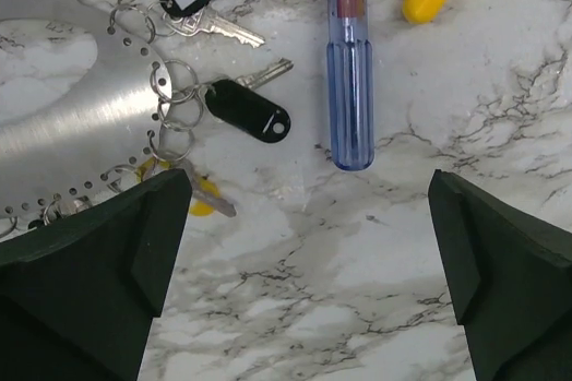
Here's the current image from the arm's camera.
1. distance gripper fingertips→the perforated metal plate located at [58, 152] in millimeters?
168
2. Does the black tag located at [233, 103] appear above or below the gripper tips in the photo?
Above.
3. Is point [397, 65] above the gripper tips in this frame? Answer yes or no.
Yes.
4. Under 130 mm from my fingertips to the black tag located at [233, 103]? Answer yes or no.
Yes.
